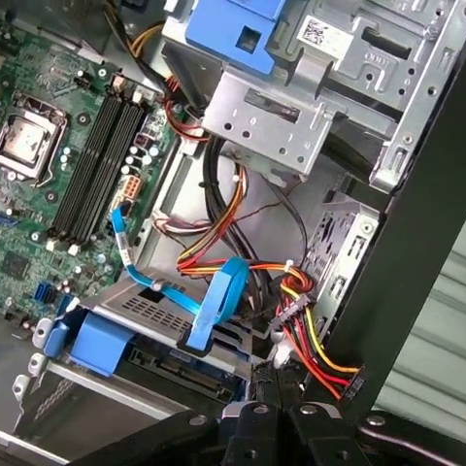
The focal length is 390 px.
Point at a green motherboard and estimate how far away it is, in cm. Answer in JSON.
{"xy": [54, 141], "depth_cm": 33.7}
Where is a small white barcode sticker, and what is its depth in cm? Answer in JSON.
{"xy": [317, 34], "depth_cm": 19.1}
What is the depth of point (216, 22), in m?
0.183
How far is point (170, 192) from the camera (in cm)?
35.3
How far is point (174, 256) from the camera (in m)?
0.356
